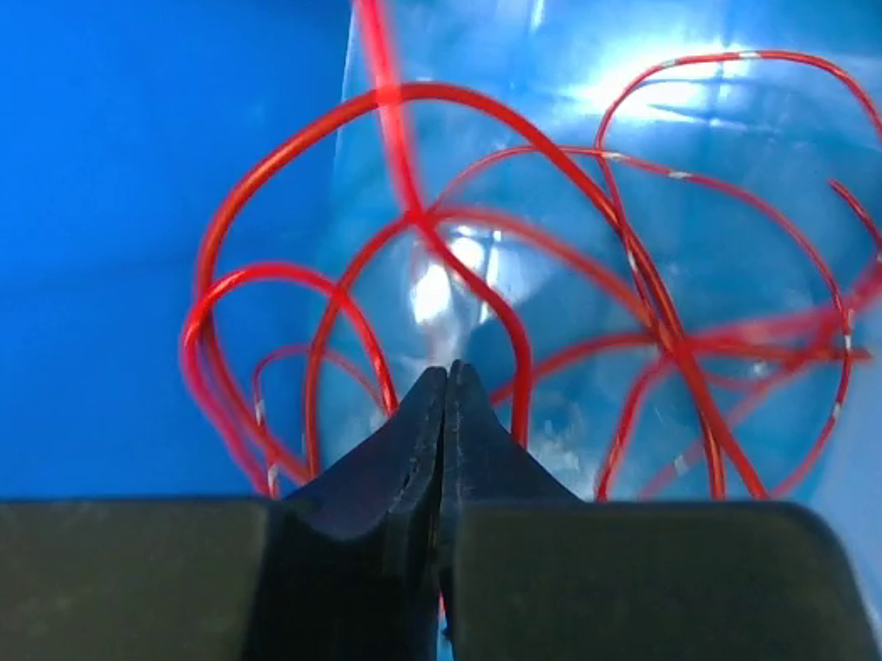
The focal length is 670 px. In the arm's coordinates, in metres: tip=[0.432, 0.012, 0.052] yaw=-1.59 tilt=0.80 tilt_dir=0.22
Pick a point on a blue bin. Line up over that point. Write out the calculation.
Blue bin: at (135, 39)
Going straight down, the gripper lands at: (468, 367)
Gap right in the image ≈ -0.029 m
Gap up in the image ≈ 0.061 m
Image right, in the arm's axes = (cos(yaw), sin(yaw)) = (cos(-1.59), sin(-1.59)) = (-0.019, -1.000)
Image up, in the arm's axes = (-sin(yaw), cos(yaw)) = (1.000, -0.019)
Move = gap right * image right + gap up * image up = -0.029 * (-0.019, -1.000) + 0.061 * (1.000, -0.019) = (0.062, 0.028) m
New position = tip + move = (0.432, 0.012) + (0.062, 0.028) = (0.494, 0.040) m
Length of the move = sqrt(0.062^2 + 0.028^2) = 0.068 m
Lined up before the move (within 0.02 m)? 0.068 >= 0.02, so no
